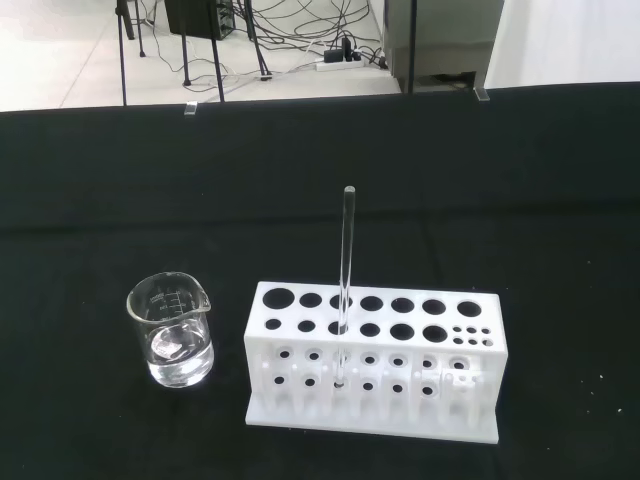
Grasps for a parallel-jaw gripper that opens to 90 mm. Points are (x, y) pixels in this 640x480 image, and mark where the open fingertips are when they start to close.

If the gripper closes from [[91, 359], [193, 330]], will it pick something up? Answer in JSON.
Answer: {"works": false, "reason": "finger_hits_object"}

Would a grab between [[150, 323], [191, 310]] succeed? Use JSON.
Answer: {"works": false, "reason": "too_narrow"}

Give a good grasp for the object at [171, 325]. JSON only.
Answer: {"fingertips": [[122, 331], [217, 303]]}

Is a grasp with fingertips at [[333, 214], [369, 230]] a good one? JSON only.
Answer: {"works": true}

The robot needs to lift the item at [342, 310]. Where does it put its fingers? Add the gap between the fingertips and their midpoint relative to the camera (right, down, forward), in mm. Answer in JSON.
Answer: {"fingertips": [[358, 240], [364, 205]], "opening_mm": 40, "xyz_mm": [28, -14, 445]}

